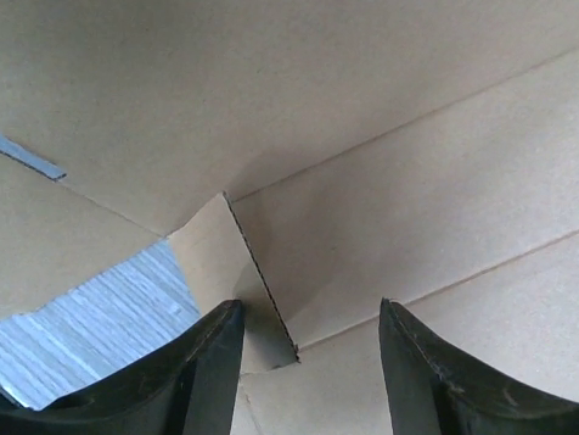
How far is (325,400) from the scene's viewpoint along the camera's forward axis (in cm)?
17.6

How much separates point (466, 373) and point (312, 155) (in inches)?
4.04

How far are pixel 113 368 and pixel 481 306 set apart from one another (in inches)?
5.61

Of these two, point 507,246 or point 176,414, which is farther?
point 507,246

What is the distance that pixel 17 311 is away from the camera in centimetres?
18.7

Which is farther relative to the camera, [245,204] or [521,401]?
[245,204]

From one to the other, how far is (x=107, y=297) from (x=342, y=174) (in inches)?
4.01

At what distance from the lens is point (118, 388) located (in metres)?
0.081

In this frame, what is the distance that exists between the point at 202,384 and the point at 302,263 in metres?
0.086

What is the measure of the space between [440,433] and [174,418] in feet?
0.142

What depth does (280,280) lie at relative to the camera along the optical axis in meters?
0.177

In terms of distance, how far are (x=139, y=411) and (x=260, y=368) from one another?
112mm

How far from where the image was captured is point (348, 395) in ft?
0.575

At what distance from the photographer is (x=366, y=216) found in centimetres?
17.7

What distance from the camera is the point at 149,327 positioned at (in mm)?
185

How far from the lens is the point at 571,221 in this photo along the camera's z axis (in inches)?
6.66

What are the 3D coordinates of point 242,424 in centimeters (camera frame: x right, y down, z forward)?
(-1.8, 8.0, 18.0)

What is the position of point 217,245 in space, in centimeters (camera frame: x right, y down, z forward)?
(-2.5, 1.0, 17.0)

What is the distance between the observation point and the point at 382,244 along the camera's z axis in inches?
6.92

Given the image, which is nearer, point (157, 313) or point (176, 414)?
point (176, 414)

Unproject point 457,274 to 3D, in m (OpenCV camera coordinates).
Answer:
(0.062, 0.021, 0.173)
